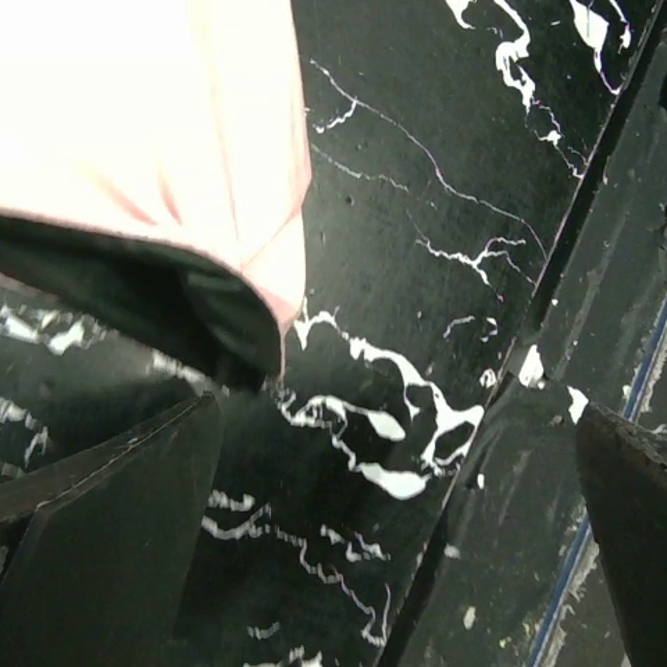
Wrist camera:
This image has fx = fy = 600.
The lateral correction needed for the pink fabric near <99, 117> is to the left.
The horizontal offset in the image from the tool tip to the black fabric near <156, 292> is 5.8 cm left.
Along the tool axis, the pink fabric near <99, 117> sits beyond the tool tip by 4.4 cm.
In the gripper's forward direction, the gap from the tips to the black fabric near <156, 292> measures 2.2 cm.
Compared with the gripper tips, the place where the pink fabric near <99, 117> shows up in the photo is higher.
